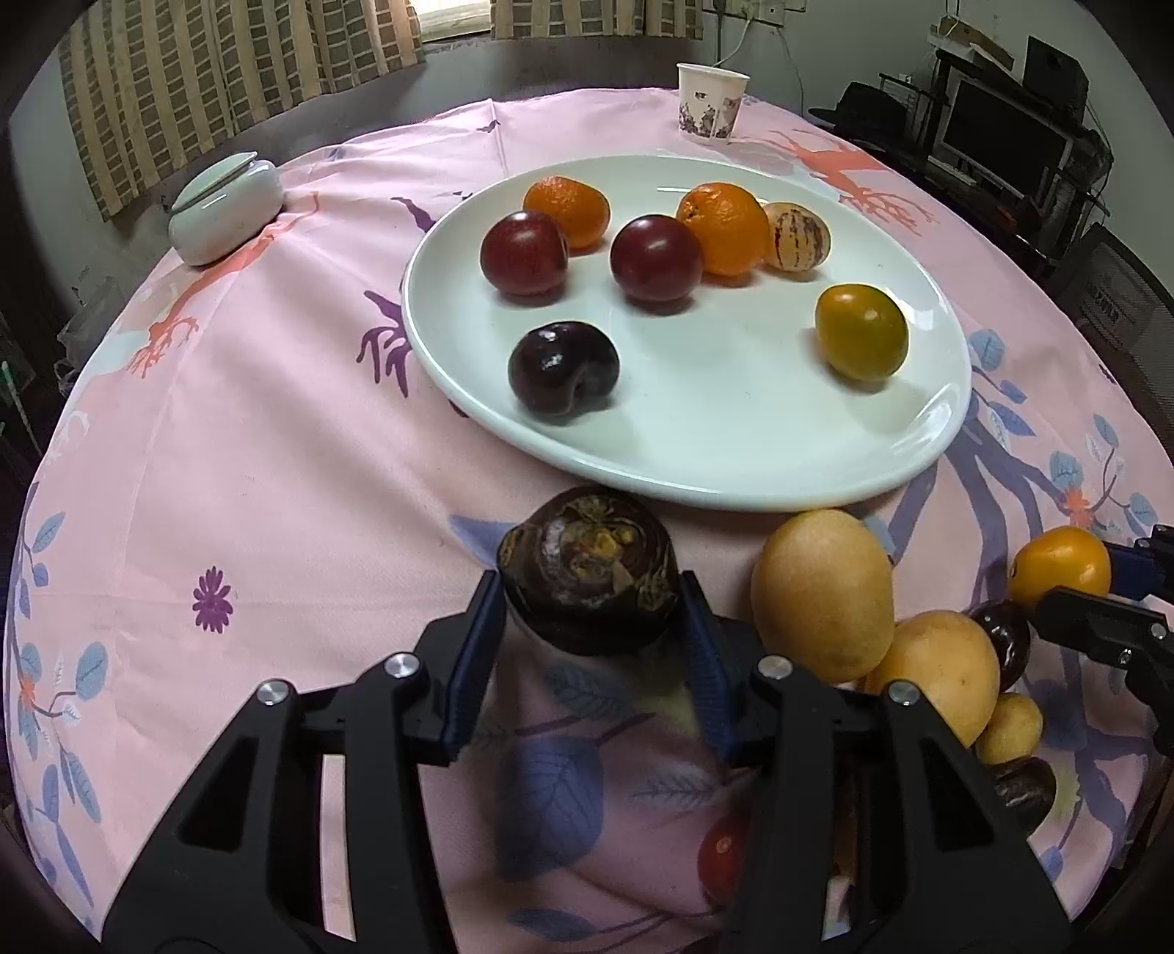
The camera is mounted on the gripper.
Query: width of the dark plum located at (564, 365)?
1. 0.035 meters 2. 0.018 meters
Result: 1.
Query: Which would the camera see as farther away: the paper cup located at (711, 94) or the white plate located at (727, 412)?
1. the paper cup 2. the white plate
Result: 1.
